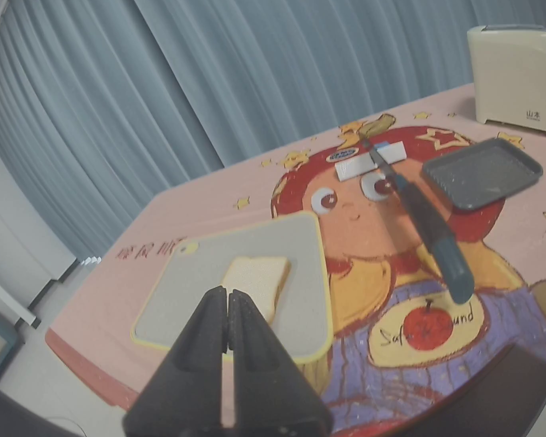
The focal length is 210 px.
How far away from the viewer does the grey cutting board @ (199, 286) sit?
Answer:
26.7cm from the camera.
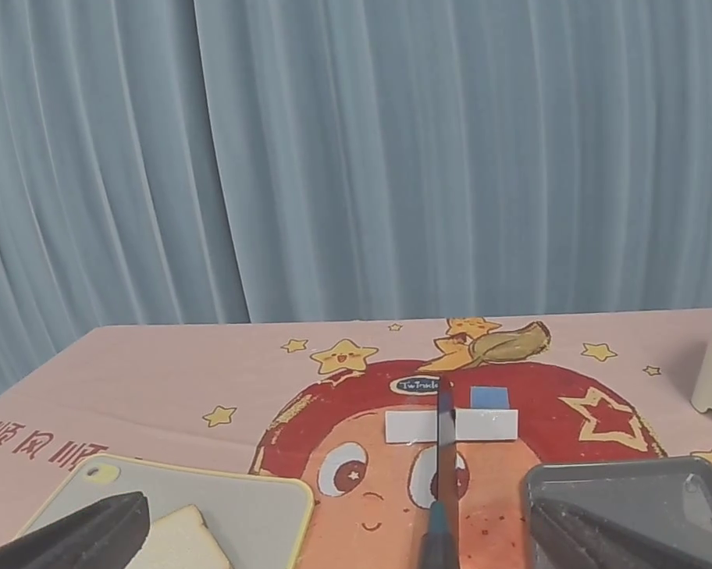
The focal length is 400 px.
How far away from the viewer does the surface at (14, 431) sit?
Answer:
40.2cm from the camera.
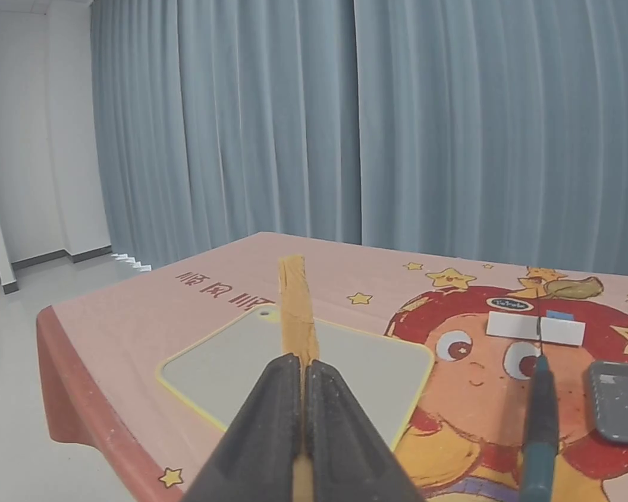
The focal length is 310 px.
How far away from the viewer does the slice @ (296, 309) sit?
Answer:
11.5cm from the camera.
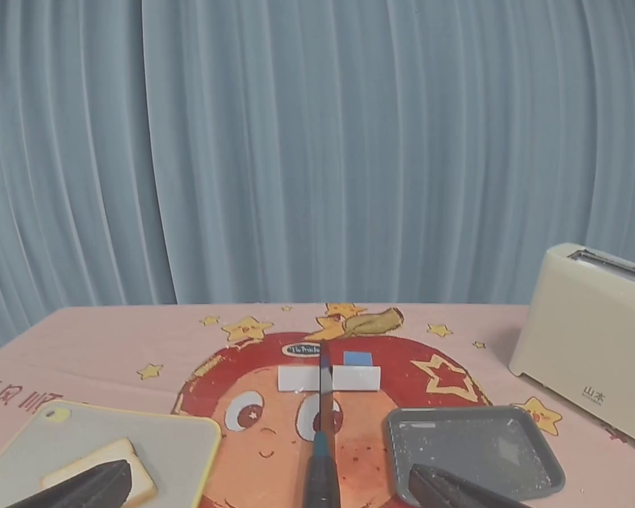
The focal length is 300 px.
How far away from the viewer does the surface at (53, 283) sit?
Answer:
109.4cm from the camera.
